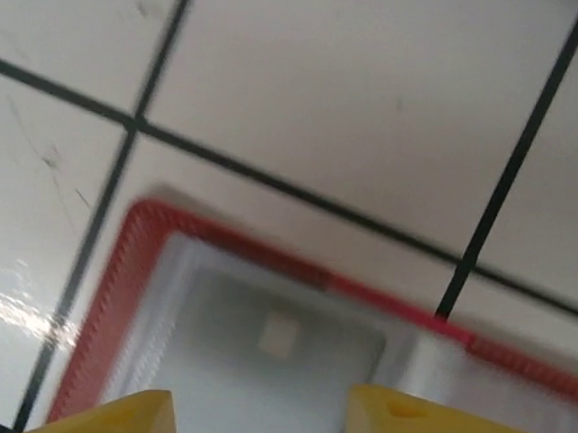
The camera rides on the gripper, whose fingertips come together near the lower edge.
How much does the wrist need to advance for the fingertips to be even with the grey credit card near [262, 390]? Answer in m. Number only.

0.041

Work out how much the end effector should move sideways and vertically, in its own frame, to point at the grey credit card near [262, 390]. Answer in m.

0.002 right / 0.034 down

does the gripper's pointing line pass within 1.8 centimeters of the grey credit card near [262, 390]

No.

